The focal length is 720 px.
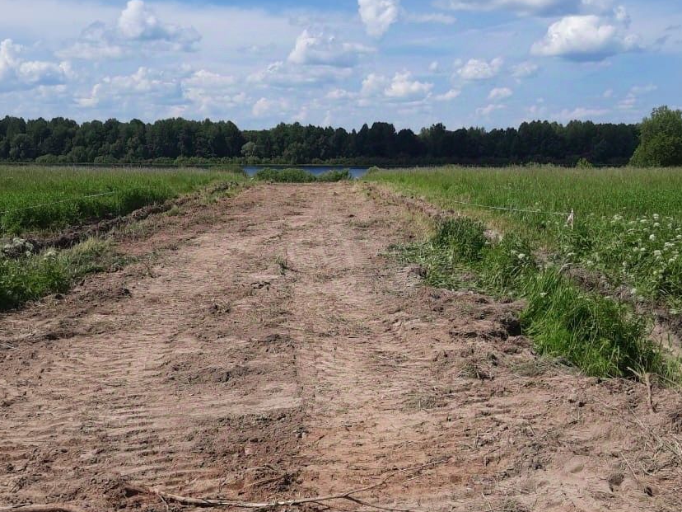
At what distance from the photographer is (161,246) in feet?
49.6

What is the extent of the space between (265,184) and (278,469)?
4368 centimetres

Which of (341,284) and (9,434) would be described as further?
(341,284)

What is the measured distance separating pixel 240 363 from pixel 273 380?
620 mm

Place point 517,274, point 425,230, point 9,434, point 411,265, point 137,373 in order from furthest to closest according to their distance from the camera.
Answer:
point 425,230 > point 411,265 > point 517,274 > point 137,373 > point 9,434

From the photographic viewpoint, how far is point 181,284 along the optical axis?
435 inches

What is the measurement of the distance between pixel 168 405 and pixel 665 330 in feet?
18.6

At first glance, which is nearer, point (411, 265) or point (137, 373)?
point (137, 373)

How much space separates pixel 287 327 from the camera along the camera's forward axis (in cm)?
818

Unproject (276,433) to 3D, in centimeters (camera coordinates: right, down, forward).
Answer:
(-48, 131, 528)

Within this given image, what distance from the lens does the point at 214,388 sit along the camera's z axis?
246 inches

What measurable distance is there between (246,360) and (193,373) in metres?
0.58

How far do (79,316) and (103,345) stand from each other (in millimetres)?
1468

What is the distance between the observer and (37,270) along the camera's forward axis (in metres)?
11.0

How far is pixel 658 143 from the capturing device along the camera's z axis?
61.5 meters

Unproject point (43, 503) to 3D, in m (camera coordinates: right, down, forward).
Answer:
(-1.79, 1.49, 4.30)

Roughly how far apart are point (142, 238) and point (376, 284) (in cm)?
784

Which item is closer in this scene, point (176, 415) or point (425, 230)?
point (176, 415)

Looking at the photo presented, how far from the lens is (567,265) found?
33.9 ft

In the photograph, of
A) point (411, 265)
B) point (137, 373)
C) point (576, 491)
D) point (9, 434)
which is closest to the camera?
point (576, 491)

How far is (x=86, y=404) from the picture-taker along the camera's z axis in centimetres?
593

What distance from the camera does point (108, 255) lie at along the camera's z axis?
45.2 ft

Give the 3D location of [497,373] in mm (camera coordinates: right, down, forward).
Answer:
(1418, 1070, 6446)
